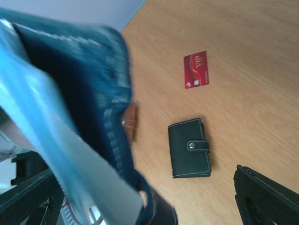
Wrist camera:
camera to the red card located at (x=196, y=69) distance pls
Give it in cm.
Answer: roughly 41.4cm
For a 2cm opening, is the red card located at (x=196, y=69) narrow enough?
Answer: no
